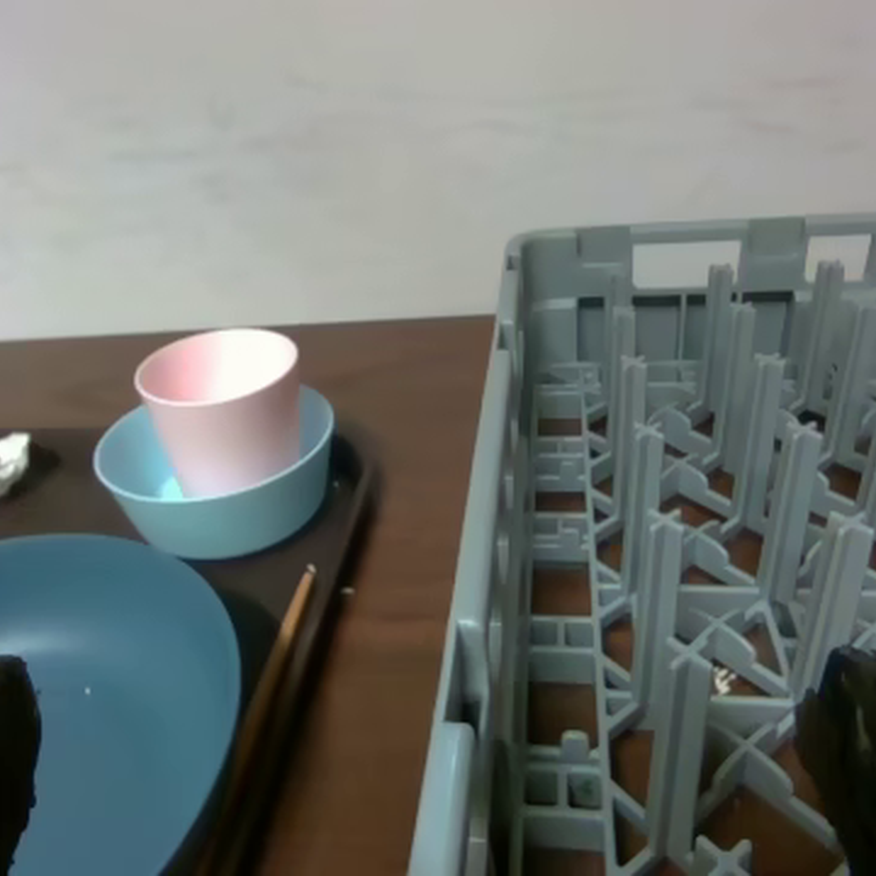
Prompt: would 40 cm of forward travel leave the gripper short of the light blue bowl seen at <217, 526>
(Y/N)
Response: N

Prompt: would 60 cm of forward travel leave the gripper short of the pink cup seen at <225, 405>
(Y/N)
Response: N

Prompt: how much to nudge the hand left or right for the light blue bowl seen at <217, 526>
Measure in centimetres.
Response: 8.9 cm to the left.

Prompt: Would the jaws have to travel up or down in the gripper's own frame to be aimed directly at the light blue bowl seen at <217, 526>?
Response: The gripper should go down.

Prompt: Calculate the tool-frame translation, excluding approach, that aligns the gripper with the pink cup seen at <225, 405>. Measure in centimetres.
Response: Shift 8.1 cm to the left and 5.8 cm down.

